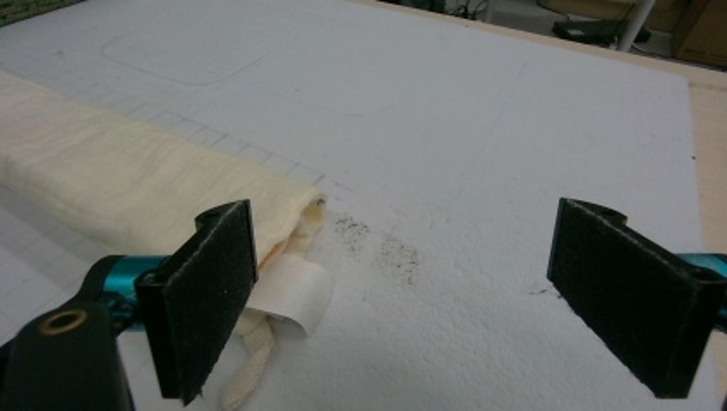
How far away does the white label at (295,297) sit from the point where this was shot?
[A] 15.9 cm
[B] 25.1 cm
A
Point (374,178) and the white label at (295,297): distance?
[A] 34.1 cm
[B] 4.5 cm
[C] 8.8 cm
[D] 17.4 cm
C
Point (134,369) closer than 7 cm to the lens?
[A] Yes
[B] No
B
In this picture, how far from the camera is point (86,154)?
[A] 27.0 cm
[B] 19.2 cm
B
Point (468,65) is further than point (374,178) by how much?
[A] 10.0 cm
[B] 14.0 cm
A
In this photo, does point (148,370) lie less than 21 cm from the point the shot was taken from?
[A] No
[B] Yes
B
